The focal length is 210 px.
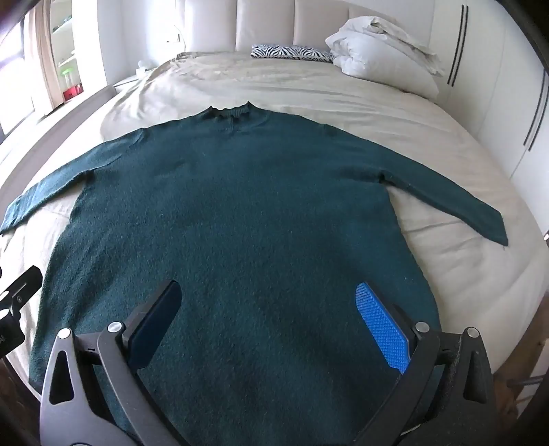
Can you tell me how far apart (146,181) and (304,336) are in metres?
0.29

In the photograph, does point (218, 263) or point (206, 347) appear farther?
point (218, 263)

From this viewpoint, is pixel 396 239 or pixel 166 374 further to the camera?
pixel 396 239

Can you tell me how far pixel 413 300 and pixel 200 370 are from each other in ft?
0.73

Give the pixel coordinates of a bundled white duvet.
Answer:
(384, 51)

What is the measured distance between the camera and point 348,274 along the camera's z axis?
0.686 ft

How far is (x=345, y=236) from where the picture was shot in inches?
9.49

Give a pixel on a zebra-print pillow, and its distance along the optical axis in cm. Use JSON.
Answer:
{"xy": [292, 52], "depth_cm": 115.9}

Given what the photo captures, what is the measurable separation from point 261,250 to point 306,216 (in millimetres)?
72

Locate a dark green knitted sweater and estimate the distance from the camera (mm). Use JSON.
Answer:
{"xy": [240, 213], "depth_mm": 252}

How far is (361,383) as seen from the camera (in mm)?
136

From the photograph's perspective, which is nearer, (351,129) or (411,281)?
(411,281)

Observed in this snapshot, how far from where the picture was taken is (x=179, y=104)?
0.49m

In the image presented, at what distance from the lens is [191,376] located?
0.14 metres

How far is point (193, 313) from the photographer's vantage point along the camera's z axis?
173 mm

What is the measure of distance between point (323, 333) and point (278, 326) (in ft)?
0.14

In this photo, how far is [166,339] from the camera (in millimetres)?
154

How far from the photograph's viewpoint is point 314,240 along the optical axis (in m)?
0.23

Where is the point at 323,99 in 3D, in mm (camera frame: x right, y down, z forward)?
(158, -379, 564)

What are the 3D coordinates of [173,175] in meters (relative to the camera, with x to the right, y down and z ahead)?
(-0.144, -0.069, 0.282)
